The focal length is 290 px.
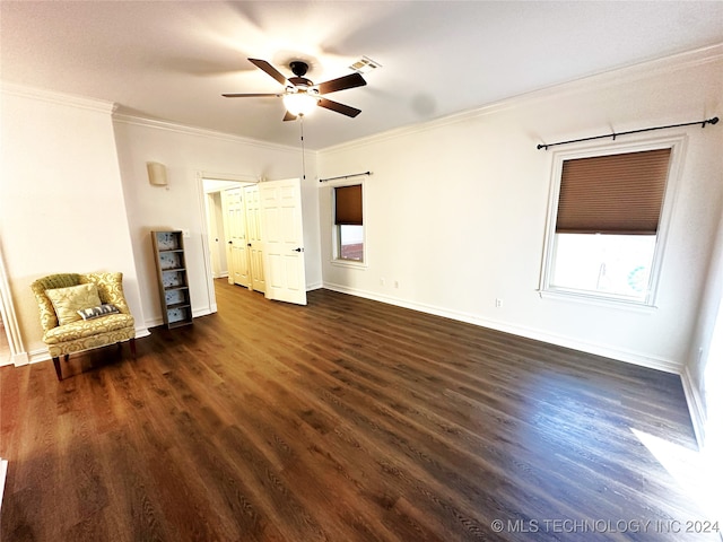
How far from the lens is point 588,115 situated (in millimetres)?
2920

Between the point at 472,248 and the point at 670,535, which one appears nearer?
the point at 670,535

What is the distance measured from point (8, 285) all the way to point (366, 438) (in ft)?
12.5

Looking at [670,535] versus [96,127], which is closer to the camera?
[670,535]

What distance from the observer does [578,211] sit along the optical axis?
310 cm

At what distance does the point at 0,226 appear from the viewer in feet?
9.39

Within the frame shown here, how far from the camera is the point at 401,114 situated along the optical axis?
12.4 ft

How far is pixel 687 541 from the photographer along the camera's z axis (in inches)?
53.9

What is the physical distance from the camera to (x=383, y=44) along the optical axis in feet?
7.37

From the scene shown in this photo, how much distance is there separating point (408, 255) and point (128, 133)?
13.4 feet

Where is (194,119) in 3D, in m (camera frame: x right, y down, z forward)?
(-2.17, -1.98, 3.83)

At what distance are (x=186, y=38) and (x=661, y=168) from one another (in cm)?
408

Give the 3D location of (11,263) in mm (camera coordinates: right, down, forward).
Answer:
(-3506, -74, 2945)

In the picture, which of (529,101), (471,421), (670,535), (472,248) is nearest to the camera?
(670,535)

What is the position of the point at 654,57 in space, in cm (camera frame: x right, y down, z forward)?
(243, -177, 244)

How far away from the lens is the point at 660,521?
1462 millimetres

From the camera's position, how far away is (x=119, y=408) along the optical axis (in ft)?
7.74

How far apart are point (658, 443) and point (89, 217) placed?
548cm

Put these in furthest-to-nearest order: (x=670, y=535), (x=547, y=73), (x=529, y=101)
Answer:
1. (x=529, y=101)
2. (x=547, y=73)
3. (x=670, y=535)

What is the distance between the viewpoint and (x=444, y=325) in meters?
3.98

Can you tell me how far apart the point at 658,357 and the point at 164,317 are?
19.0 feet

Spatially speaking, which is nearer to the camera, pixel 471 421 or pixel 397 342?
pixel 471 421

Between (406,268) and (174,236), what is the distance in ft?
11.4
